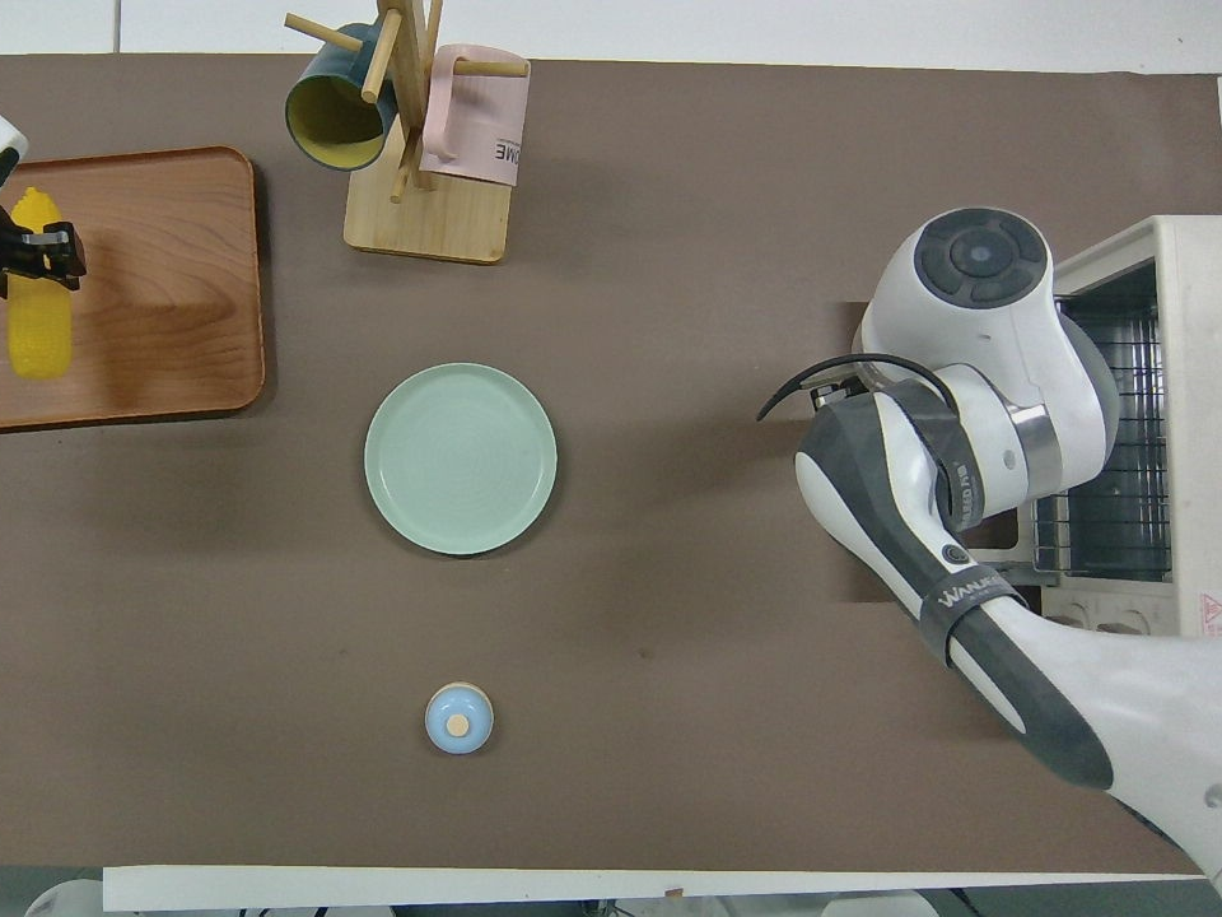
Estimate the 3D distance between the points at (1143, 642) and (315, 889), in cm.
70.0
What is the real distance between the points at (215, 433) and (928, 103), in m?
0.79
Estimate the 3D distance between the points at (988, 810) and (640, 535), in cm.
41.3
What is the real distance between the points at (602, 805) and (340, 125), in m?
0.66
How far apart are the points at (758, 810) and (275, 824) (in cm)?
45.4
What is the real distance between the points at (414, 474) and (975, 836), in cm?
63.0
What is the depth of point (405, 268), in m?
0.88
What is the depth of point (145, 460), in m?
0.85
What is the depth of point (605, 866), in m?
0.82
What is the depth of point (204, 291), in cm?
85.7
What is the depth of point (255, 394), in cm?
84.7
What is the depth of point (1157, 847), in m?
0.82
